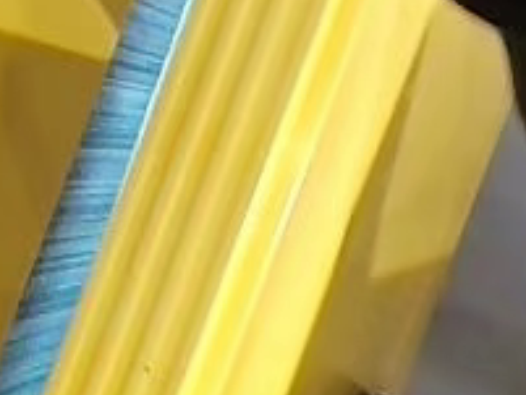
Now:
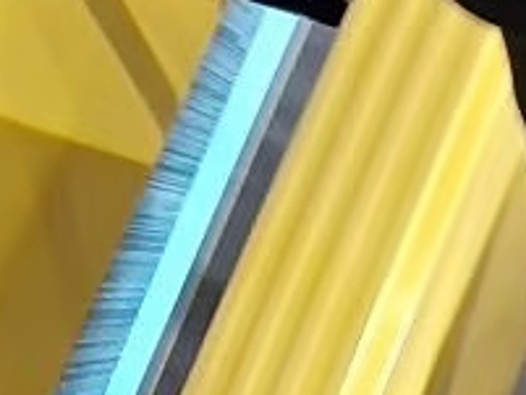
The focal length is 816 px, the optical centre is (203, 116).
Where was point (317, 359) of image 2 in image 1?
[220, 205]
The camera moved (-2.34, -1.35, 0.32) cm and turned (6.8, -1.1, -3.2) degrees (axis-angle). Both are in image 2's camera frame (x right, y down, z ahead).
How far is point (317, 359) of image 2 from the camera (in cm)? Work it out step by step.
Match in image 1: (220, 205)
Lens distortion: small
Without the rotation = (220, 205) rotated by (-6.8, 1.1, 3.2) degrees = (228, 306)
Parallax in x = 228 − 317 = -89 px
Pixels from centre = 228 − 203 = 25 px
Depth = (focal length × move right − pixels from centre × move ahead) ÷ parallax = (816 × (-2.34) − 25 × 0.32) ÷ (-89) = (-1909.44 − 8) ÷ (-89) = -1917.44 ÷ (-89) = 21.5 cm
